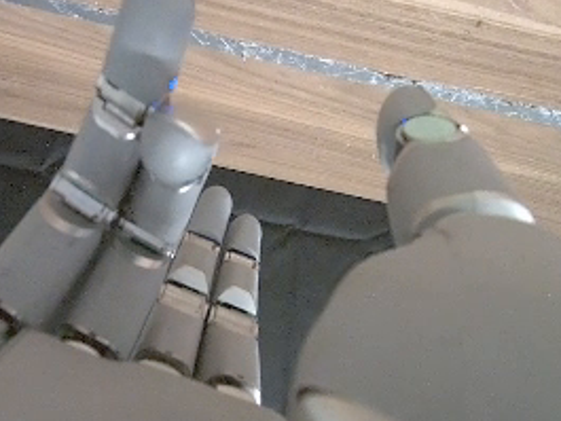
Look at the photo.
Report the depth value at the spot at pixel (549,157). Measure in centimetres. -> 42.0 cm.
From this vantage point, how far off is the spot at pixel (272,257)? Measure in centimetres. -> 57.4 cm.
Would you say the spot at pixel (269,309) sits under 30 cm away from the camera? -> No.
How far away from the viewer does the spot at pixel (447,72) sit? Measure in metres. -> 0.319 m.
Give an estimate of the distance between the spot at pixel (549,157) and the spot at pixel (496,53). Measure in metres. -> 0.159 m.
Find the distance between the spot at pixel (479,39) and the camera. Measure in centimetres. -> 28.4 cm.
